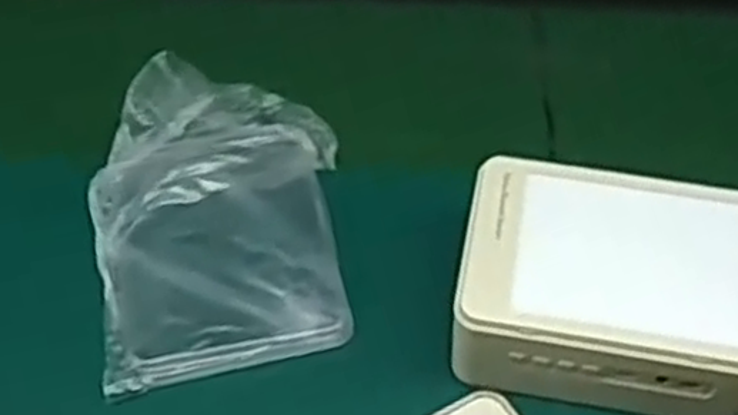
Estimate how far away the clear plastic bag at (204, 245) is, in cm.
53.0
